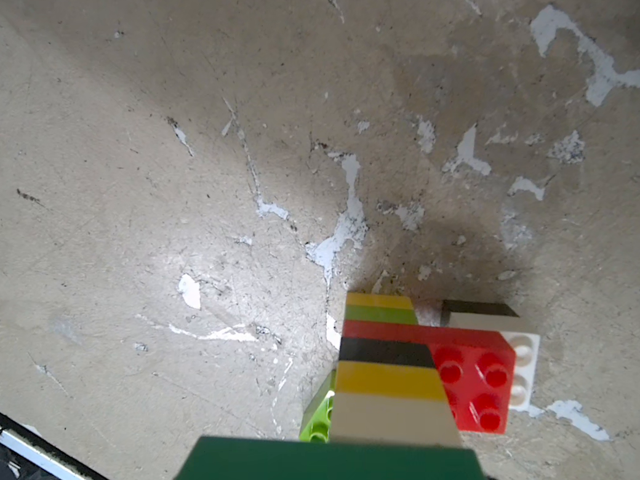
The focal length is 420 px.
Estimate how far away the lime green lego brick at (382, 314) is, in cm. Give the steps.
Actual size ~ 3.1 cm
Edge pixels: (344, 312), (416, 316)
Size in pixels = sqrt((416 - 344)**2 + (316 - 312)**2) = 72 px
Depth = focal length * actual size / size in pixels = 420 * 3.1 / 72 = 18.1 cm
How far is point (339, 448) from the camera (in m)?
0.091
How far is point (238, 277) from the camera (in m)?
0.212
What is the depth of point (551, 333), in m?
0.206
